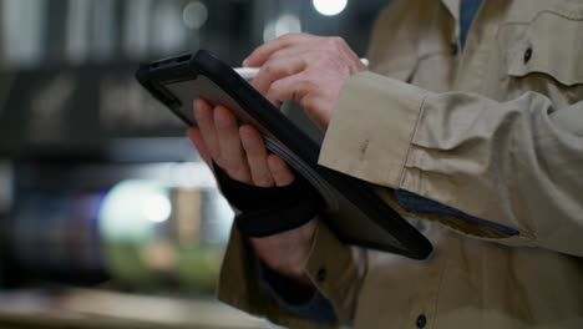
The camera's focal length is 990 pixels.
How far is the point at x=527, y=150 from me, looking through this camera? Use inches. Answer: It's about 29.8 in away.
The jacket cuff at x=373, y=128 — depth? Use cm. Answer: I'd say 80.6 cm.
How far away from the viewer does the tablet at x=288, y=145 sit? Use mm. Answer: Depth: 824 mm.
